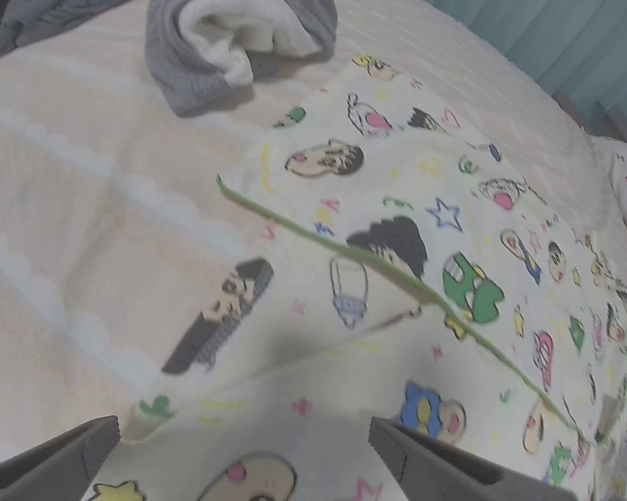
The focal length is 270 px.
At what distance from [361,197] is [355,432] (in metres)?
0.129

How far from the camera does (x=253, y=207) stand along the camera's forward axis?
14.2 centimetres

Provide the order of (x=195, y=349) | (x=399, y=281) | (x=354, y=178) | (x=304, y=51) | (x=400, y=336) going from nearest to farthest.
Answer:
(x=195, y=349) < (x=400, y=336) < (x=399, y=281) < (x=354, y=178) < (x=304, y=51)

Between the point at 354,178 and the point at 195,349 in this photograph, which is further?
the point at 354,178

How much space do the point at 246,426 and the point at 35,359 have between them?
0.336ft

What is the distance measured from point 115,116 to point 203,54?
0.244 ft

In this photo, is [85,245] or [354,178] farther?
[354,178]

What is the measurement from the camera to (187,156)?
14.8 cm

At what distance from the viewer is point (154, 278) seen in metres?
0.109

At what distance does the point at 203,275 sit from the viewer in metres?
0.118

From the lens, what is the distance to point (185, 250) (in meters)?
0.121

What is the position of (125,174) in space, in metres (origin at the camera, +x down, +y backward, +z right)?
(-0.048, -0.128, -0.105)

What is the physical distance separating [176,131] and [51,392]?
0.169 metres

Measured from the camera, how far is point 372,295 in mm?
144

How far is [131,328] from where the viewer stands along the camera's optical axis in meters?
0.095

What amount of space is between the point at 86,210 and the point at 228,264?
8.6 centimetres

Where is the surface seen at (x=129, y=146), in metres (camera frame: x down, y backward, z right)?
(-0.071, -0.138, -0.110)

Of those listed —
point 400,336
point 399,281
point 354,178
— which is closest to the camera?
point 400,336

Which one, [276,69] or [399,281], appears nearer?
[399,281]

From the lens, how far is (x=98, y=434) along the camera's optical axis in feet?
0.177

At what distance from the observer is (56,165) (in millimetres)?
115

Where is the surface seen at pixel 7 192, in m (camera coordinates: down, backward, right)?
(-0.047, -0.096, -0.181)

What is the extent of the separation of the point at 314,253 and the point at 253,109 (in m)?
0.122
